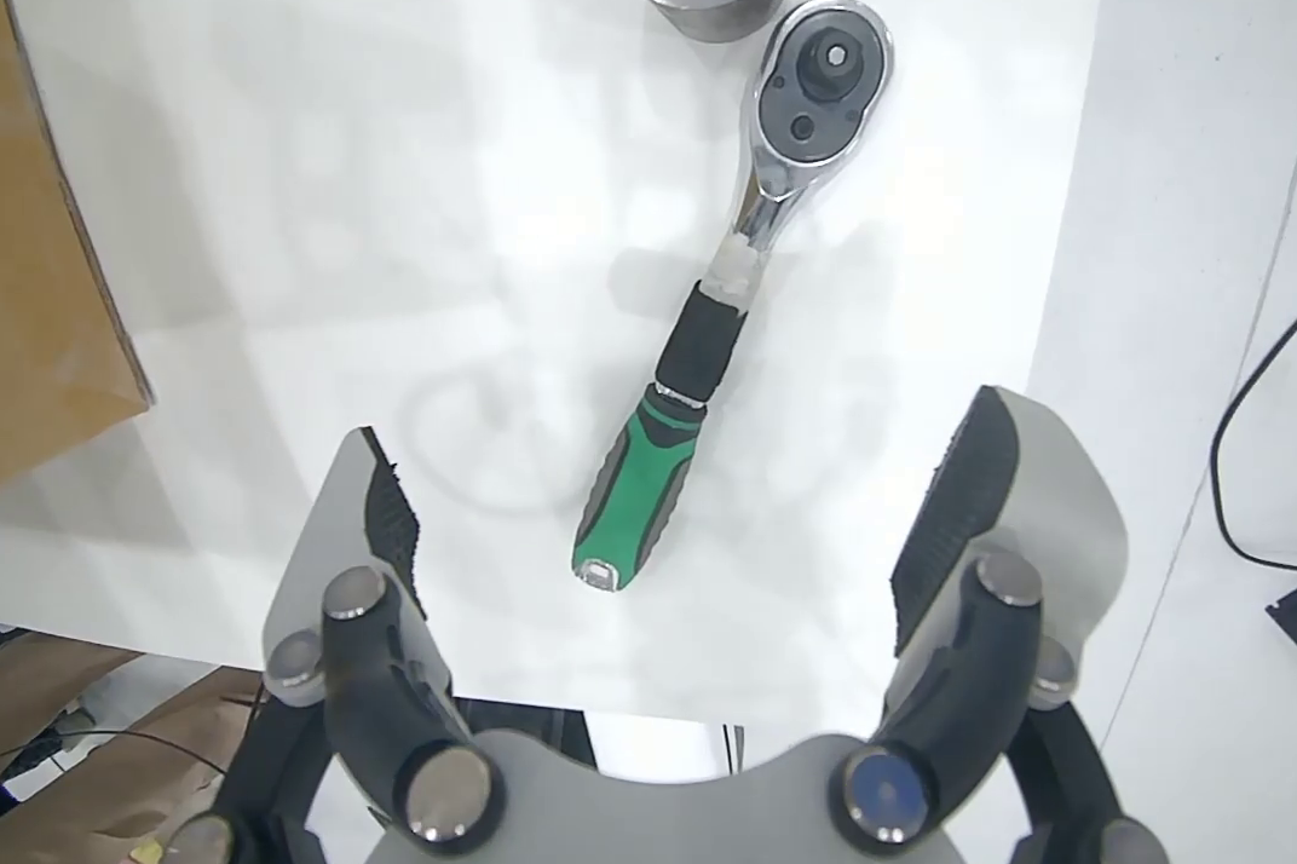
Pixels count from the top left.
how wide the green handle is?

2.7 centimetres.

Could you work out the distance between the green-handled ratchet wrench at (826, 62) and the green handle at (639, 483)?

13.6 centimetres.

